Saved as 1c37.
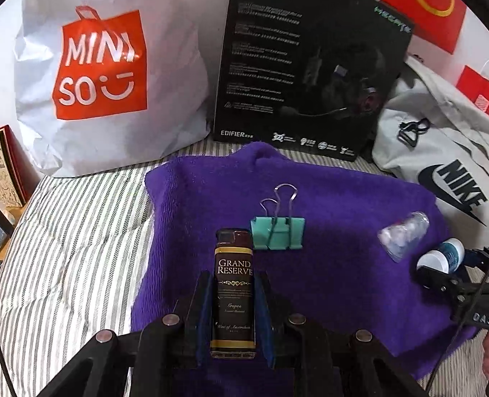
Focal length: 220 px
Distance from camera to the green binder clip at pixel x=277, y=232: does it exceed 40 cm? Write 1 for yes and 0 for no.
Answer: 0
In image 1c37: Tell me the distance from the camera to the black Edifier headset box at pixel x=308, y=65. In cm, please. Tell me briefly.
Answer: Maybe 19.6 cm.
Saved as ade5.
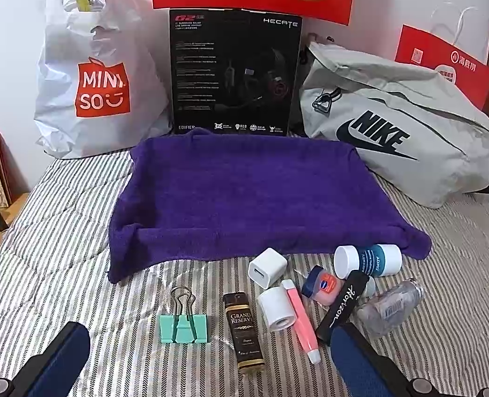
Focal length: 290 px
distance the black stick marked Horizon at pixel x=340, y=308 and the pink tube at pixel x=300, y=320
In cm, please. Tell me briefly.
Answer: ~4.0 cm
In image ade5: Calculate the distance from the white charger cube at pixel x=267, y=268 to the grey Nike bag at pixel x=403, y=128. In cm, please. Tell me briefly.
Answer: Approximately 31.6 cm.
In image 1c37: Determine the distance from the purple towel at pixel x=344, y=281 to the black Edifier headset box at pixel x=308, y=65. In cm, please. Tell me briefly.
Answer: Around 21.2 cm, point to point.
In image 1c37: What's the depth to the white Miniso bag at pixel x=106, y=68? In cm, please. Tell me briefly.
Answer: About 11.3 cm.
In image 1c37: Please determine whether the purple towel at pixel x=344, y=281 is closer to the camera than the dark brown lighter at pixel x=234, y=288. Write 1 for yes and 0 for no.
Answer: 0
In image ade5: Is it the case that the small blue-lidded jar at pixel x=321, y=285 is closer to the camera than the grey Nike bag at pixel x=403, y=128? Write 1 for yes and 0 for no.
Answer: 1
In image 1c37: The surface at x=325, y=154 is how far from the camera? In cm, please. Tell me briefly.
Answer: The camera is 28.9 cm from the surface at x=325, y=154.
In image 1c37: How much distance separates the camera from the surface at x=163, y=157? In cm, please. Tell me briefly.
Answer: The surface at x=163, y=157 sits about 23.6 cm away.
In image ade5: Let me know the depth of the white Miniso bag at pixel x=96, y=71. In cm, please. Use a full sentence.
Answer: The white Miniso bag at pixel x=96, y=71 sits about 34.2 cm away.
